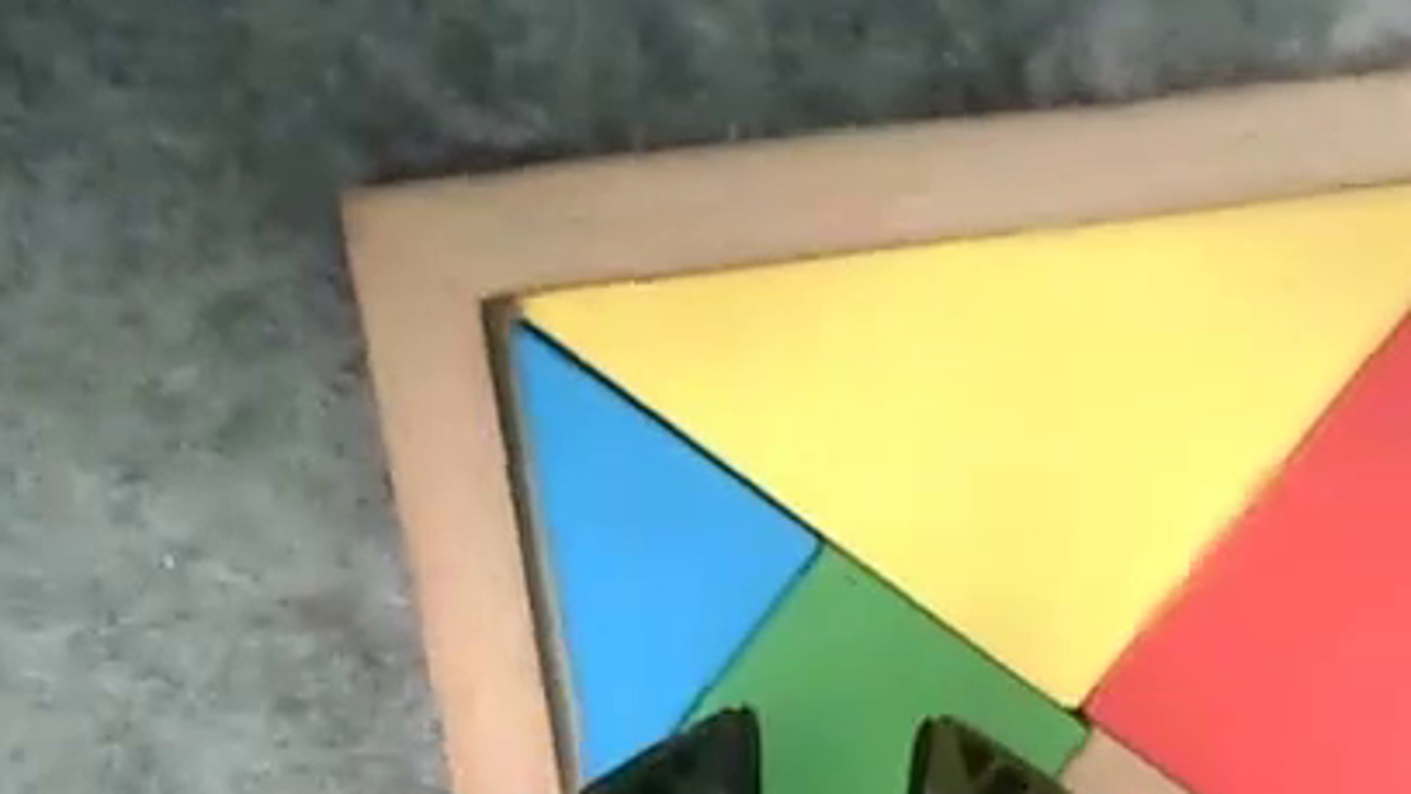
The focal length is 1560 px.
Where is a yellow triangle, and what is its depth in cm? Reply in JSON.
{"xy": [1031, 417], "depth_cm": 15.2}
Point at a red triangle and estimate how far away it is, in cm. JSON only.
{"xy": [1315, 684], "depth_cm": 16.9}
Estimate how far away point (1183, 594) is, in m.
0.162
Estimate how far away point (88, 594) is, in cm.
14.1
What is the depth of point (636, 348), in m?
0.140
